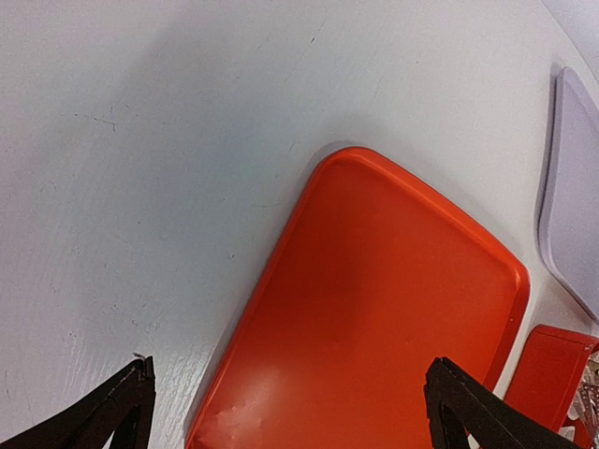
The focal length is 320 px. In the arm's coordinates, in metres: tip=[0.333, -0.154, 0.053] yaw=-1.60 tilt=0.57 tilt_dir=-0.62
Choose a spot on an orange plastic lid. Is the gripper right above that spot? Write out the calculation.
Orange plastic lid: pixel (384, 281)
Where the gripper would land: (255, 337)
Gap right in the image ≈ 0.066 m
Gap up in the image ≈ 0.023 m
Image right, in the arm's axes = (cos(yaw), sin(yaw)) = (cos(-1.60), sin(-1.60)) = (-0.029, -1.000)
Image up, in the arm's axes = (-sin(yaw), cos(yaw)) = (1.000, -0.029)
Move = gap right · image right + gap up · image up = 0.066 · (-0.029, -1.000) + 0.023 · (1.000, -0.029) = (0.021, -0.067) m
Goal = tip + move = (0.333, -0.154) + (0.021, -0.067) = (0.354, -0.221) m
Length of the move = √(0.021² + (-0.067)²) = 0.070 m
Lined up (within 0.02 m)? 0.070 ≥ 0.02, so no
